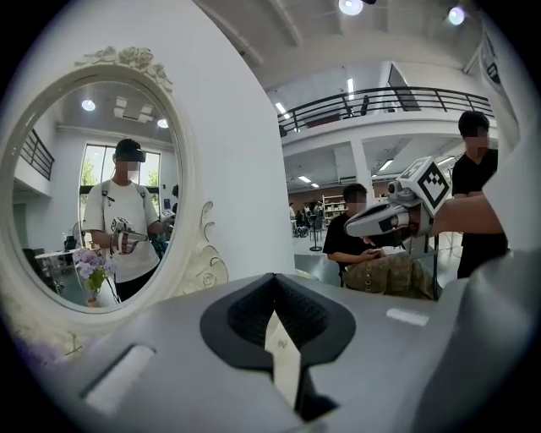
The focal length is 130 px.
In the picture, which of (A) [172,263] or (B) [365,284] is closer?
(A) [172,263]

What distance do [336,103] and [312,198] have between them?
351.3 centimetres

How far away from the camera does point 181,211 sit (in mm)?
283

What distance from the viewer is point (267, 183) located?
744mm

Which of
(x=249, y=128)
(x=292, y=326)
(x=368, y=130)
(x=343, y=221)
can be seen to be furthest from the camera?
(x=368, y=130)

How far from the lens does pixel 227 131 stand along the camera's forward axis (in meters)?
0.465

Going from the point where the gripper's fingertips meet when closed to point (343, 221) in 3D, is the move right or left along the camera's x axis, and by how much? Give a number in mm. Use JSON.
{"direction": "right", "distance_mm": 627}

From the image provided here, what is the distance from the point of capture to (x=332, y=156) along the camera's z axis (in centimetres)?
301.2

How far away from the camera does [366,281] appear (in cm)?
71.8

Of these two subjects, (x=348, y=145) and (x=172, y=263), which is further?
(x=348, y=145)

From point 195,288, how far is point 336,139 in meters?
2.998

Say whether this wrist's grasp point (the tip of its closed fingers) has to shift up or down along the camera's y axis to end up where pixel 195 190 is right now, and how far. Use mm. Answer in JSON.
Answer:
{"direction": "up", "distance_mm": 117}

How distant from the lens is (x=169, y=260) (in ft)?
0.788

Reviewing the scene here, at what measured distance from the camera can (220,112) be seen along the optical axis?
1.384 feet

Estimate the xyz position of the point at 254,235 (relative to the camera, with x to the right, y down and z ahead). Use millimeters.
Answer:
(-85, 101, 594)

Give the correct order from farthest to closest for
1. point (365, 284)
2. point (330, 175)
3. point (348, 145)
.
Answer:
point (330, 175) > point (348, 145) > point (365, 284)

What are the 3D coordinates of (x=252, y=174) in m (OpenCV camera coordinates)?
(-0.098, -0.196, 0.612)

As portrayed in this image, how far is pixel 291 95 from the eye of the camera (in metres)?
3.118

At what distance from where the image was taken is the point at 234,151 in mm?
503

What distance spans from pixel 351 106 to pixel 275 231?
3.292 m

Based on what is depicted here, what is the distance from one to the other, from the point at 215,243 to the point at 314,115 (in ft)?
11.421

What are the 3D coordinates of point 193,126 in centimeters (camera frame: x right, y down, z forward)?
(-25.3, -28.5, 32.7)

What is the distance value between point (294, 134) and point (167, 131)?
294.1cm

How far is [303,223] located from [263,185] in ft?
14.302

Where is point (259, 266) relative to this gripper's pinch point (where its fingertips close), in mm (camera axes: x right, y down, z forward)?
(-72, 207, 491)

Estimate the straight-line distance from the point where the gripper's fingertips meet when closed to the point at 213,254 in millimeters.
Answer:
313

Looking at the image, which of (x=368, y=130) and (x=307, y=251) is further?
(x=307, y=251)
